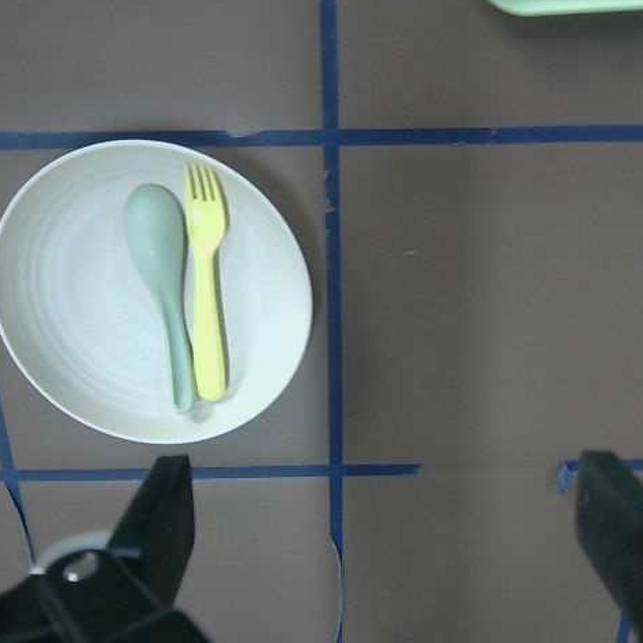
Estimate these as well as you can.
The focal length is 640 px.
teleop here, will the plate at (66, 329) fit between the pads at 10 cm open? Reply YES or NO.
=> NO
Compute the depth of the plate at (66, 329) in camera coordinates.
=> 42.8 cm
